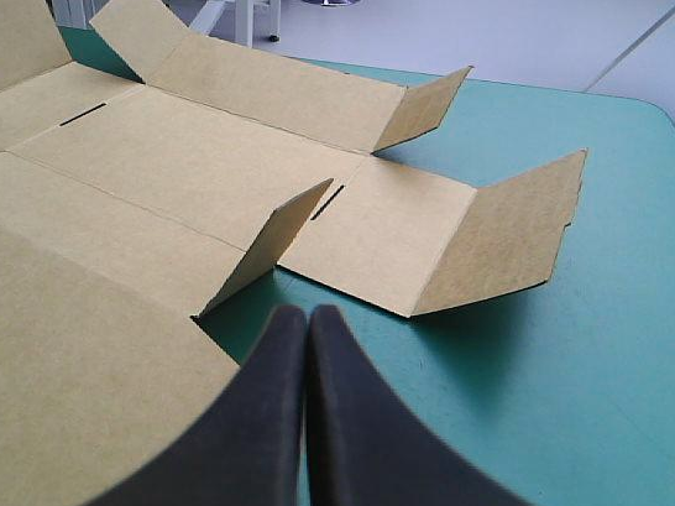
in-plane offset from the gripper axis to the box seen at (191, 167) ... left: 3.8 inches, down: 4.0 inches
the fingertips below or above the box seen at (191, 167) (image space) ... below
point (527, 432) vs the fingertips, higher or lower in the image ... lower
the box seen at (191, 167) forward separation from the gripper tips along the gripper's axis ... 16.0 inches
